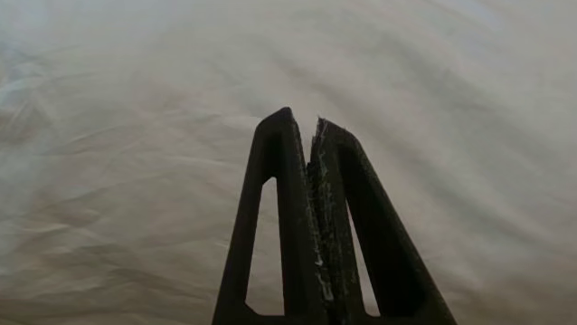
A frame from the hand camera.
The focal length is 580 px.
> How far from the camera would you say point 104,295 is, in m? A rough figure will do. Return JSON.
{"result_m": 0.43}
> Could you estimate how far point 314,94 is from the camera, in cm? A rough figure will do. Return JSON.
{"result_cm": 38}
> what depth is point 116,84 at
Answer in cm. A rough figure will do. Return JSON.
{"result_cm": 37}
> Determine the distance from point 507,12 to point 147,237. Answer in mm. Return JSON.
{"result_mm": 292}
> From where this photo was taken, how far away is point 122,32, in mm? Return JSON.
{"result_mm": 377}
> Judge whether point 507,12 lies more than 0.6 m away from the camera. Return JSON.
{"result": false}
